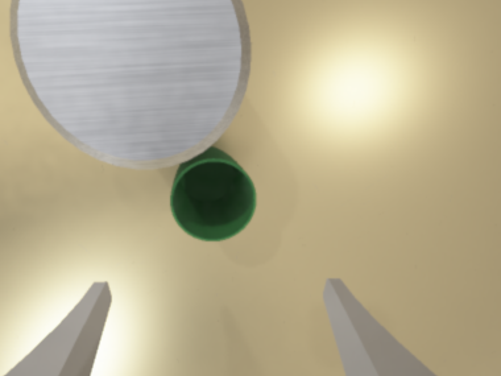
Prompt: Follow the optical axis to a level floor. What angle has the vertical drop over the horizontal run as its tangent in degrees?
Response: 71 deg.

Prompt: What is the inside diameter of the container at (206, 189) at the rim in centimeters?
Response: 4.2 centimeters.

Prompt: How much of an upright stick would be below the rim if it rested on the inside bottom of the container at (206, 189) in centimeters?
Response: 6.1 centimeters.

